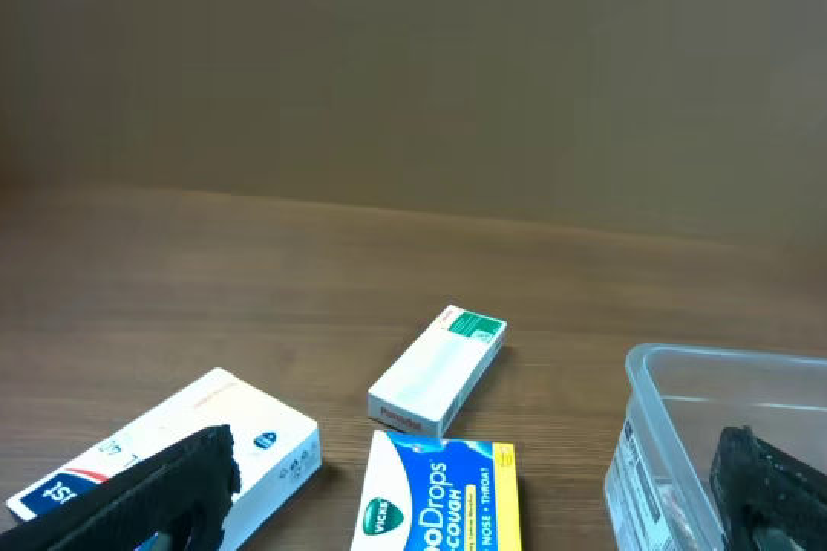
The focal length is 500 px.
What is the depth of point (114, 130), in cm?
54.3
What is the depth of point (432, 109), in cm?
55.1
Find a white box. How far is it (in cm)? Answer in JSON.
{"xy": [417, 397], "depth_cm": 30.5}
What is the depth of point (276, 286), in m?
0.43
